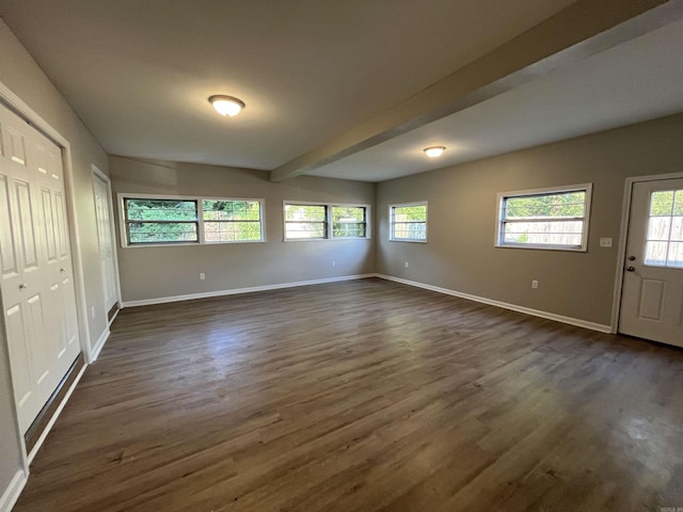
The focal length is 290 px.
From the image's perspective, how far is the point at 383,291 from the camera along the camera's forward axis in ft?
20.0

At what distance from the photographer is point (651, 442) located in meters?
1.87

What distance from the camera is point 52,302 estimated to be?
7.43ft

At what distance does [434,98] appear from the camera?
2.38 meters

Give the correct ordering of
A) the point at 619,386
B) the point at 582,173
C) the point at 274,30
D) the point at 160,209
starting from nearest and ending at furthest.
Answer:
the point at 274,30
the point at 619,386
the point at 582,173
the point at 160,209

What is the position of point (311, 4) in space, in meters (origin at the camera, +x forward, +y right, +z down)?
(1.55, -0.16, -1.35)

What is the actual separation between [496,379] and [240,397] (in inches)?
89.1

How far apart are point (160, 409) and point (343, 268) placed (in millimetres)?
5357

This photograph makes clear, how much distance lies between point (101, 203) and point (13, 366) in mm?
3206

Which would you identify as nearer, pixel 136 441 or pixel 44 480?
pixel 44 480

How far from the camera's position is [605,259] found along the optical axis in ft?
12.3

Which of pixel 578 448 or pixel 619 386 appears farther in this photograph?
pixel 619 386

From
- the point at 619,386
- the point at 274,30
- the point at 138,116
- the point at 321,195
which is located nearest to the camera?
the point at 274,30

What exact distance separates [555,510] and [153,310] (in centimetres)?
537

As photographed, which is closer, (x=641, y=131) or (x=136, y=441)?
(x=136, y=441)

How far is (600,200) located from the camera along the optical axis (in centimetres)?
375

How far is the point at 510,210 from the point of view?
190 inches

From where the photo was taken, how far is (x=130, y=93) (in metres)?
2.56

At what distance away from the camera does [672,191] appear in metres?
3.20

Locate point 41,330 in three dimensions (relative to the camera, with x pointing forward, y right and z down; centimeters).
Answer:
(207, -215, 53)

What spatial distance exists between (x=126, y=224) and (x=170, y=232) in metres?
0.66

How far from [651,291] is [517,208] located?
6.43 ft

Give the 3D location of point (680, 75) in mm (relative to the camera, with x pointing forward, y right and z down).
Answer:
(2270, 2663, -1421)
